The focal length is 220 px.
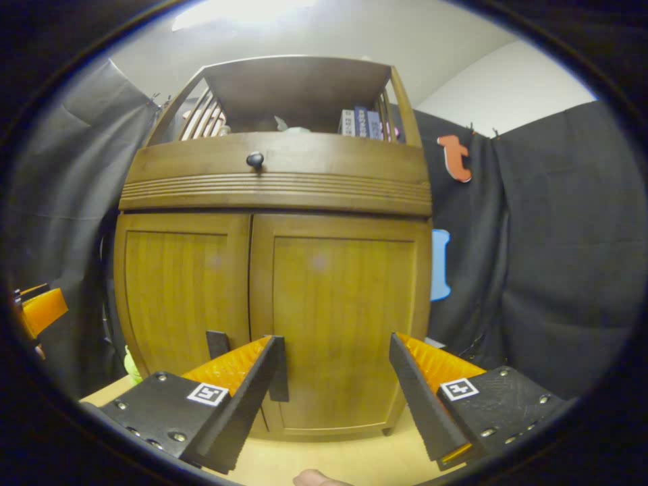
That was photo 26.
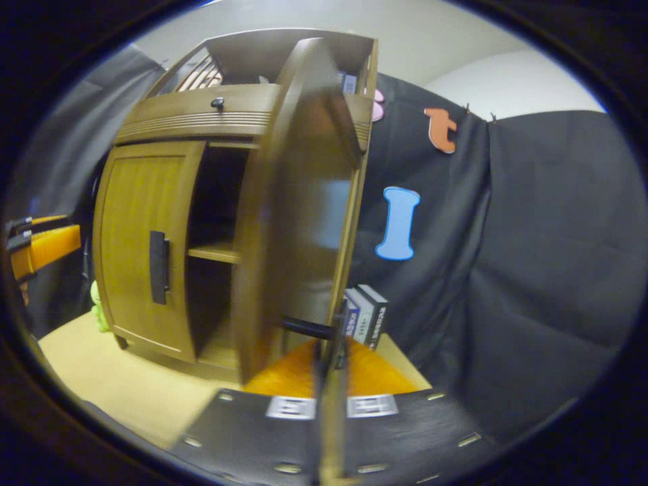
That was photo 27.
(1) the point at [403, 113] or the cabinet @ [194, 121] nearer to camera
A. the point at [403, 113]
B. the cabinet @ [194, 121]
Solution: B. the cabinet @ [194, 121]
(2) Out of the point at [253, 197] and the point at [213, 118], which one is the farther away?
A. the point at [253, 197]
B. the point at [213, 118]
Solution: B. the point at [213, 118]
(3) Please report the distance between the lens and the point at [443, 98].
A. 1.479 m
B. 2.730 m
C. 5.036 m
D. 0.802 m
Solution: D. 0.802 m
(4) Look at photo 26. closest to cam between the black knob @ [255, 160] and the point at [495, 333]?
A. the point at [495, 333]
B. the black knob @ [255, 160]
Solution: B. the black knob @ [255, 160]
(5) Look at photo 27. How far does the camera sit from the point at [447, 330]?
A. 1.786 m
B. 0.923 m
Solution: B. 0.923 m
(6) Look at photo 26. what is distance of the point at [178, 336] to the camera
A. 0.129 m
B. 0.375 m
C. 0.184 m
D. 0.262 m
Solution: D. 0.262 m
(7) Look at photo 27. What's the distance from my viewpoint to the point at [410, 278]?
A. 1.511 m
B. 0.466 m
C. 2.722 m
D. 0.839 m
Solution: D. 0.839 m
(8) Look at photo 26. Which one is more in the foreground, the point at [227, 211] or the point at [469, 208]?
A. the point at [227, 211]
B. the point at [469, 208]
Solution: A. the point at [227, 211]
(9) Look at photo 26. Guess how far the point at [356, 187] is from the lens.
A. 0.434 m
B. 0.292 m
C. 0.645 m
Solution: B. 0.292 m
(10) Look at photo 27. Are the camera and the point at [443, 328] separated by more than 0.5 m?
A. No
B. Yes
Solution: B. Yes
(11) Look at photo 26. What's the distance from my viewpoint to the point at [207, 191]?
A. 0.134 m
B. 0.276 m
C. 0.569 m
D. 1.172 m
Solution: B. 0.276 m
